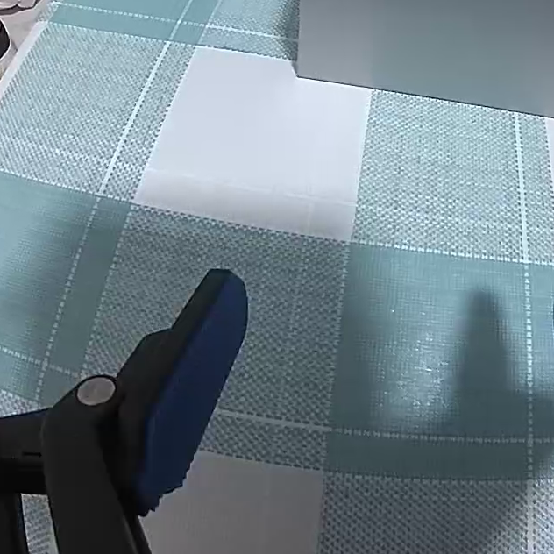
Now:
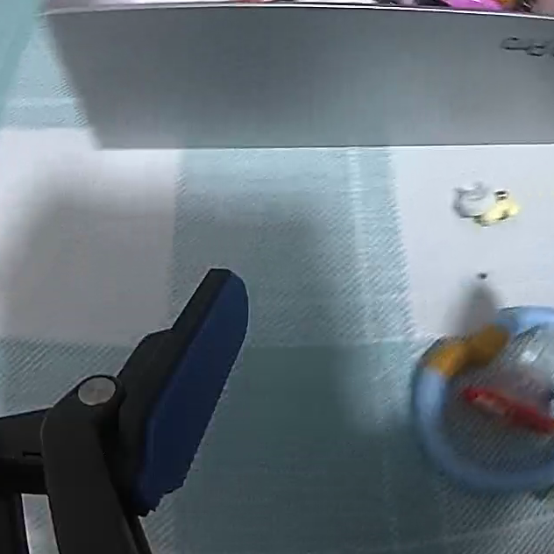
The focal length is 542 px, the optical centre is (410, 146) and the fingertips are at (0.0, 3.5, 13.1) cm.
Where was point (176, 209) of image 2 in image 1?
[366, 135]
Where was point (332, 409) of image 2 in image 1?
[489, 312]
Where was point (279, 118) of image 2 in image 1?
[466, 74]
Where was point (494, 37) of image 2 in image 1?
out of view
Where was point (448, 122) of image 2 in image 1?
out of view
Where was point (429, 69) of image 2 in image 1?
out of view
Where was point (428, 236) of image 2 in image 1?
out of view
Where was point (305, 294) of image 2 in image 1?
[473, 217]
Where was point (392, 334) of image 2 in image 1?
[543, 259]
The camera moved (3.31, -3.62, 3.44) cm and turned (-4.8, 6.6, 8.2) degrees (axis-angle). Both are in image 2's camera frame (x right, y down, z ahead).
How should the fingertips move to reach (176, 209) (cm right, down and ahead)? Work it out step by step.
In image 1: (366, 135)
Lens distortion: too large to triangulate
Depth ≈ 15.7 cm
Right of the camera ≈ -7.3 cm
Down from the camera ≈ 2.0 cm
From the fingertips = (right, down, depth) - fingertips = (-7.3, 2.0, 15.7) - (0.0, 3.5, 13.1) = (-7.3, -1.5, 2.6) cm
Between the fingers? no
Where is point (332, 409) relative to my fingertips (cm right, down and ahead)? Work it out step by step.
In image 1: (489, 312)
Lens distortion: too large to triangulate
Depth ≈ 13.4 cm
Right of the camera ≈ -2.1 cm
Down from the camera ≈ 7.2 cm
From the fingertips = (right, down, depth) - fingertips = (-2.1, 7.2, 13.4) - (0.0, 3.5, 13.1) = (-2.1, 3.7, 0.3) cm
Between the fingers? no
